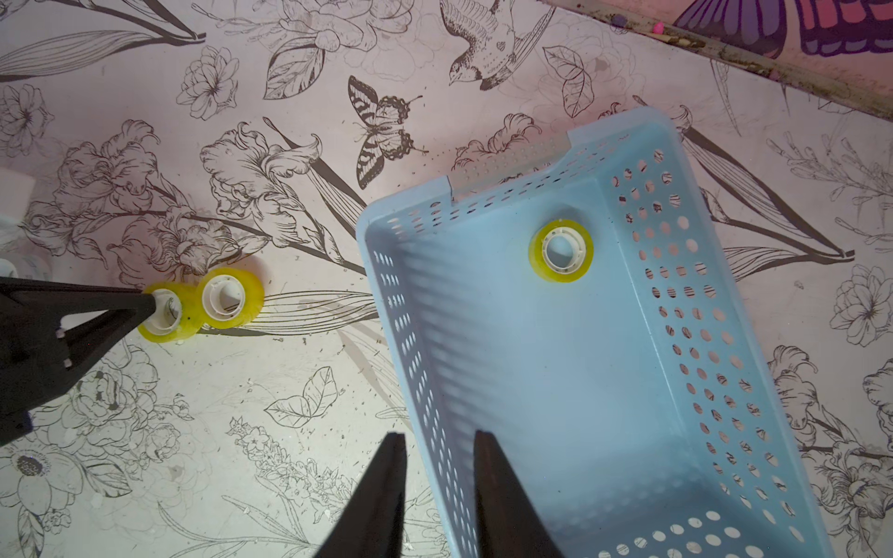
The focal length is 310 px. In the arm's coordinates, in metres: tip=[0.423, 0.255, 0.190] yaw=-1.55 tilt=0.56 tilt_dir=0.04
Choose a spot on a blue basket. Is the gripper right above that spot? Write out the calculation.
Blue basket: pixel (609, 370)
Where the gripper would land: (442, 359)
Error right in the image ≈ 0.144 m
Error up in the image ≈ -0.008 m
Image right, in the arm's axes = (cos(yaw), sin(yaw)) = (cos(-1.55), sin(-1.55)) = (0.021, -1.000)
Image up, in the arm's axes = (-sin(yaw), cos(yaw)) = (1.000, 0.021)
Move = error right · image right + error up · image up = 0.144 · (0.021, -1.000) + (-0.008) · (1.000, 0.021) = (-0.005, -0.144) m
Target = tip + move = (0.423, 0.255) + (-0.005, -0.144) = (0.418, 0.111) m
Distance to move = √((-0.005)² + (-0.144)²) = 0.144 m
Lined up (within 0.02 m)? 0.144 ≥ 0.02, so no
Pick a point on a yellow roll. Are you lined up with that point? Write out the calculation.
Yellow roll: pixel (563, 272)
Where the gripper would land: (442, 359)
Error right in the image ≈ 0.098 m
Error up in the image ≈ 0.069 m
Image right, in the arm's axes = (cos(yaw), sin(yaw)) = (cos(-1.55), sin(-1.55)) = (0.021, -1.000)
Image up, in the arm's axes = (-sin(yaw), cos(yaw)) = (1.000, 0.021)
Move = error right · image right + error up · image up = 0.098 · (0.021, -1.000) + 0.069 · (1.000, 0.021) = (0.071, -0.097) m
Target = tip + move = (0.423, 0.255) + (0.071, -0.097) = (0.494, 0.158) m
Distance to move = √(0.071² + (-0.097)²) = 0.120 m
Lined up (within 0.02 m)? 0.120 ≥ 0.02, so no
